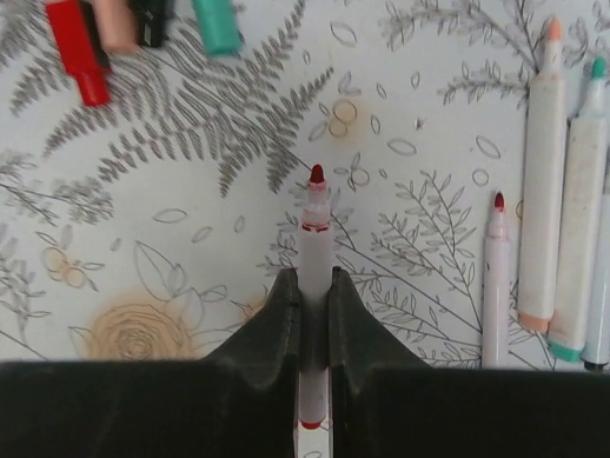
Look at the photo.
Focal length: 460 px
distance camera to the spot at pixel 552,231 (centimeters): 16.3
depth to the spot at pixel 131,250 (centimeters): 18.0
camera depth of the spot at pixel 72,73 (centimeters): 15.5
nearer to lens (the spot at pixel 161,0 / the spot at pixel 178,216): spot at pixel 161,0
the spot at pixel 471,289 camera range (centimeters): 18.0
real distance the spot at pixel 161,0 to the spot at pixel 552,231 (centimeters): 15.6
